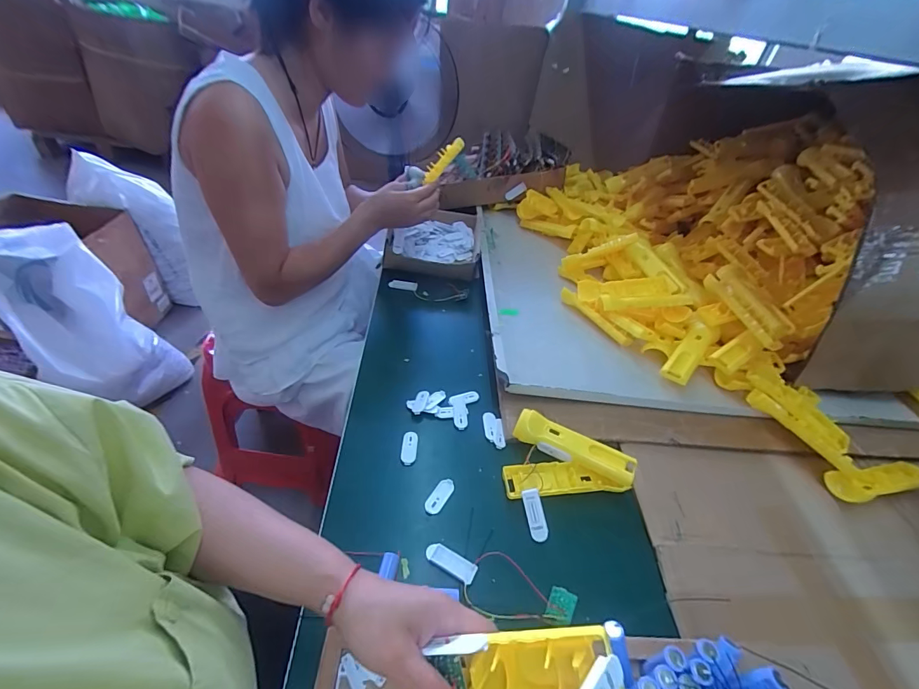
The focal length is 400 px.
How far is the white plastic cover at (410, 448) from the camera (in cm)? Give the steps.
Endpoints: (411, 431), (407, 466)
True size ≈ 4.8 cm
Size in pixels = √((411 − 407)² + (466 − 431)²) = 35 px
Distance from the camera = focal length × true size ÷ size in pixels = 400 × 4.8 ÷ 35 = 54.9 cm
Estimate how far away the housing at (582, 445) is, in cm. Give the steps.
Endpoints: (517, 420), (634, 477)
True size ≈ 17.8 cm
Size in pixels = √((634 − 517)² + (477 − 420)²) = 130 px
Distance from the camera = focal length × true size ÷ size in pixels = 400 × 17.8 ÷ 130 = 54.8 cm
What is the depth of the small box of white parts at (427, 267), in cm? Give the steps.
Endpoints: (384, 245), (479, 245)
True size ≈ 22.2 cm
Size in pixels = 479 − 384 = 95 px
Distance from the camera = focal length × true size ÷ size in pixels = 400 × 22.2 ÷ 95 = 93.5 cm
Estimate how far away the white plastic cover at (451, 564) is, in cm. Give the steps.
Endpoints: (426, 548), (474, 577)
True size ≈ 6.2 cm
Size in pixels = √((474 − 426)² + (577 − 548)²) = 56 px
Distance from the camera = focal length × true size ÷ size in pixels = 400 × 6.2 ÷ 56 = 44.3 cm
